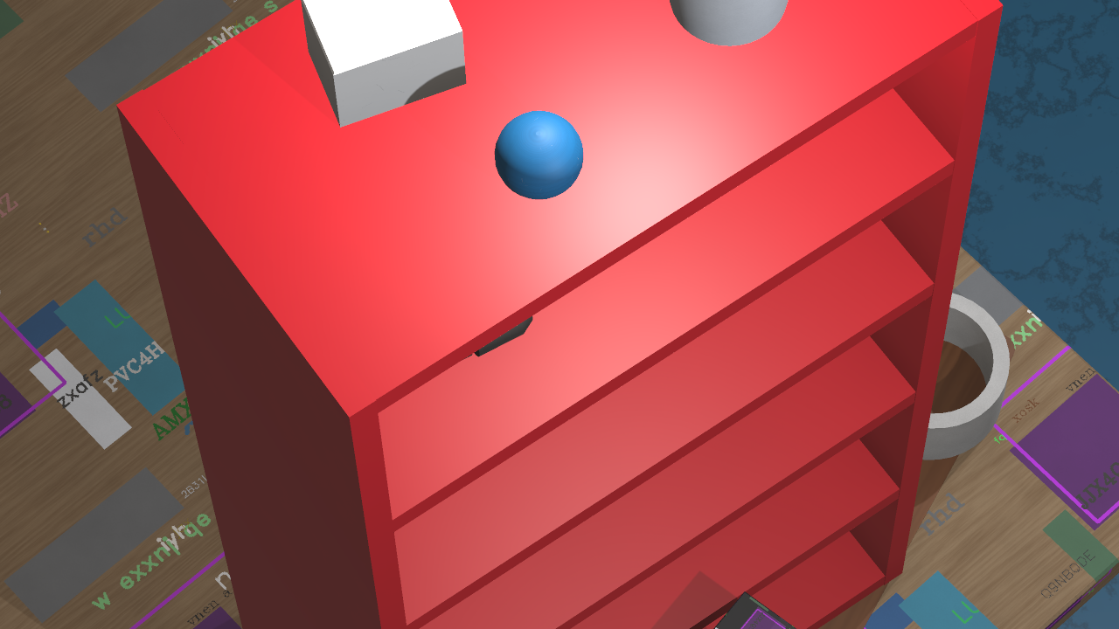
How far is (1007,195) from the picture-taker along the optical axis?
10.558 feet

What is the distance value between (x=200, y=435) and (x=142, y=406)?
1.263 feet

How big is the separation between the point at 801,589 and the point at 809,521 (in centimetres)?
13.5

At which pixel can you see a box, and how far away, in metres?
(383, 52), 1.680 metres

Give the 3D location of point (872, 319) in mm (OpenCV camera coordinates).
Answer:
(163, 3, 1971)

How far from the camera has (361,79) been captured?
1.688m

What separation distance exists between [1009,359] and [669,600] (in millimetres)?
313

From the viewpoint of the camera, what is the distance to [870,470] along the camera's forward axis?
222.6 centimetres

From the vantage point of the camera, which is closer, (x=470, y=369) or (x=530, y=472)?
(x=470, y=369)

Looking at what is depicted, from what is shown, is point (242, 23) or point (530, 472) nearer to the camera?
point (530, 472)

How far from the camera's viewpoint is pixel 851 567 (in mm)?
2344

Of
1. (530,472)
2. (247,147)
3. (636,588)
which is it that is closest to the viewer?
(247,147)

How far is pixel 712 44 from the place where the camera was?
1736 millimetres

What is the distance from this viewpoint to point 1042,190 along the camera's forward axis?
3220 mm

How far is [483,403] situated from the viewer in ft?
5.922

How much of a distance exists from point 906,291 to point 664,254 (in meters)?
0.191

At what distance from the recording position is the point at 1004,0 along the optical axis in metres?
3.304

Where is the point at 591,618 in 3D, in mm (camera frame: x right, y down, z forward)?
(18, 176, 2188)
